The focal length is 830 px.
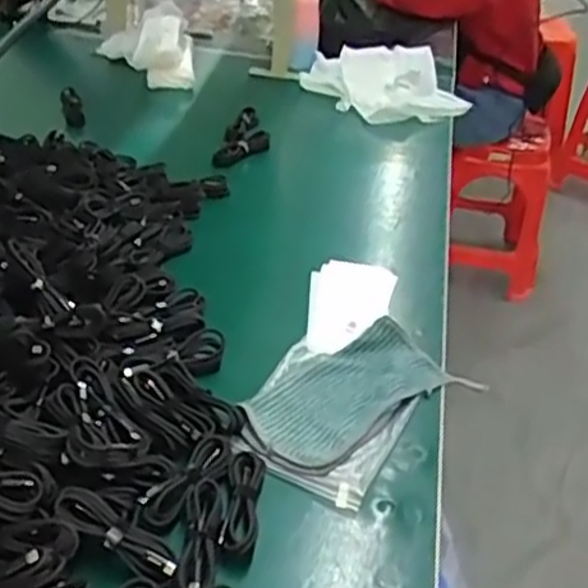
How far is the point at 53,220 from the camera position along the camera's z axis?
992 millimetres

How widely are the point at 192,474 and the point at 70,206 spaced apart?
0.441 meters

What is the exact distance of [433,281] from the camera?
103.1 centimetres

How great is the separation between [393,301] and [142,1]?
915 millimetres

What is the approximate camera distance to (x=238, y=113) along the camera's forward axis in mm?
1375

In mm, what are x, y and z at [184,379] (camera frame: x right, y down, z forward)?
(-110, 86, 831)

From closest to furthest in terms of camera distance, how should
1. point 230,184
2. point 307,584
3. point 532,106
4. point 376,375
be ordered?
1. point 307,584
2. point 376,375
3. point 230,184
4. point 532,106

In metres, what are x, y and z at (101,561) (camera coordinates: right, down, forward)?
(-0.152, 0.211, 0.646)

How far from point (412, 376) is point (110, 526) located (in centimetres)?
36.0

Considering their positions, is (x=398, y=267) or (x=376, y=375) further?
(x=398, y=267)

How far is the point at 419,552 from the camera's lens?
69.5 cm

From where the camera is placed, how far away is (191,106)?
4.706ft

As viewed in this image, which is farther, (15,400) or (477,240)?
(477,240)

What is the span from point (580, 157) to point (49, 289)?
7.668 feet

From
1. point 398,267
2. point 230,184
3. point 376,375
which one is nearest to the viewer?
point 376,375

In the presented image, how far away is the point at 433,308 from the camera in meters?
0.989

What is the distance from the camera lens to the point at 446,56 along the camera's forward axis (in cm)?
167.2

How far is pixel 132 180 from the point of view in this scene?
112.5cm

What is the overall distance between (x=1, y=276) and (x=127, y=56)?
78.0 centimetres

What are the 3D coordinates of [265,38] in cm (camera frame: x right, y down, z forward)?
(-5.6, -49.4, 160.7)

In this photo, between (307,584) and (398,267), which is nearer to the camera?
(307,584)

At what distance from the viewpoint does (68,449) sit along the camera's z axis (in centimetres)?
69.2

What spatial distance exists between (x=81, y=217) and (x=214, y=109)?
47.5 centimetres
